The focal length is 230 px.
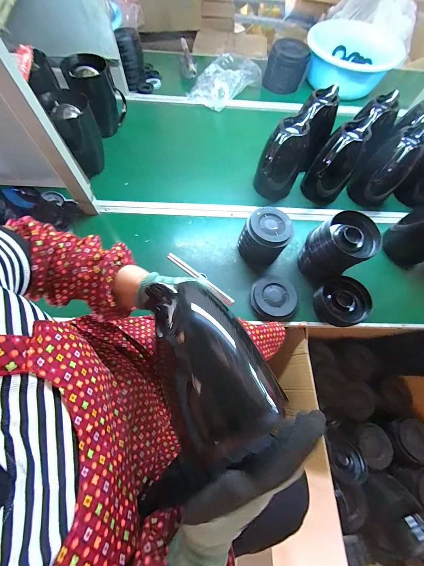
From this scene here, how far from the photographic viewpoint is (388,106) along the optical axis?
2.082ft

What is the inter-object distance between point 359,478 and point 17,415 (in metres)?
0.84

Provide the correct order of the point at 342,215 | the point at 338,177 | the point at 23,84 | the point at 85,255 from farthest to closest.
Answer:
the point at 338,177
the point at 342,215
the point at 23,84
the point at 85,255

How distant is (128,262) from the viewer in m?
0.35

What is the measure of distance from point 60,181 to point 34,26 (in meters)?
0.58

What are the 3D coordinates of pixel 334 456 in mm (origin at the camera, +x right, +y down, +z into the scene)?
(365, 516, 669)

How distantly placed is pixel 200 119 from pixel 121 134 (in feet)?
1.01

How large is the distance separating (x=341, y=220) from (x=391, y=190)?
33.8 centimetres

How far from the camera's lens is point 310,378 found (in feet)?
1.85

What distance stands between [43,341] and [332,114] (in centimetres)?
86.7

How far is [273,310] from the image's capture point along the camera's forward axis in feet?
1.86

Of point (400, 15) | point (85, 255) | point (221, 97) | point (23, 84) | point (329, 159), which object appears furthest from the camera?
point (400, 15)

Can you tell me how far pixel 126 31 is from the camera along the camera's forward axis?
0.80 metres

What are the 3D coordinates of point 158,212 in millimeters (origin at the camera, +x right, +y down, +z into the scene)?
(-166, -218, 699)

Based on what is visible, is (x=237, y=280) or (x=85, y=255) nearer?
(x=85, y=255)

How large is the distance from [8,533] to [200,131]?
107.6 centimetres

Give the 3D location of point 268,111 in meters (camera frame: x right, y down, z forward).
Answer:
(0.218, -0.661, 0.870)

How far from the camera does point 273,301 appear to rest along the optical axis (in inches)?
22.80

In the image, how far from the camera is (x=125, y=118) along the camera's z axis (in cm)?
81.7

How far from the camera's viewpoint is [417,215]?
59.6cm

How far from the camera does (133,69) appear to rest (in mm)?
860

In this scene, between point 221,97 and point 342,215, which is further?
point 221,97

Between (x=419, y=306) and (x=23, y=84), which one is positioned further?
(x=419, y=306)
